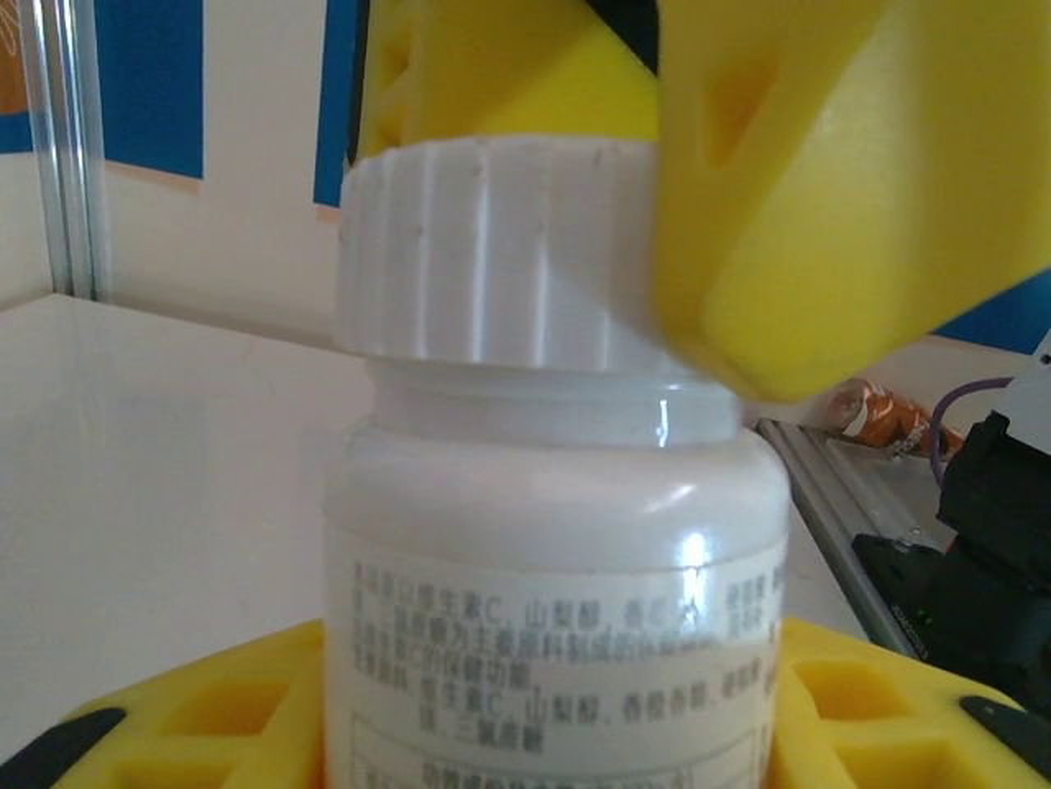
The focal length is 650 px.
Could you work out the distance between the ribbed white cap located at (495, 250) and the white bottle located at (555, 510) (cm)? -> 1.9 cm.
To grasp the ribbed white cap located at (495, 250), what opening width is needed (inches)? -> 0.6 in.
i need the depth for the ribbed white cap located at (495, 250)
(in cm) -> 4.7 cm.
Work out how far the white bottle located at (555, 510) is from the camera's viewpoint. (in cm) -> 4.7 cm.
